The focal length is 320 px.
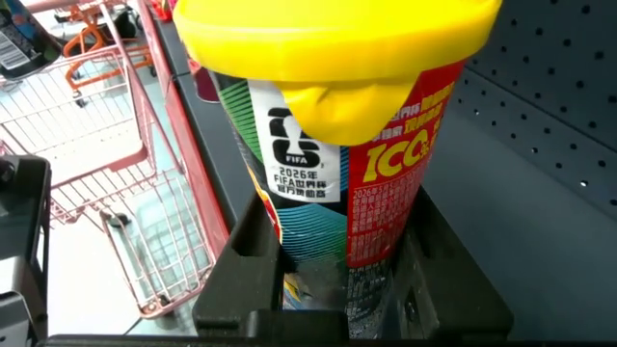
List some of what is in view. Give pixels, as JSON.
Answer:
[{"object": "red wire cart", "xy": [116, 173]}]

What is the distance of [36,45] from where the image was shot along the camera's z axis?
313 millimetres

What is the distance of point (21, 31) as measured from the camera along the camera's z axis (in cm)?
30.0
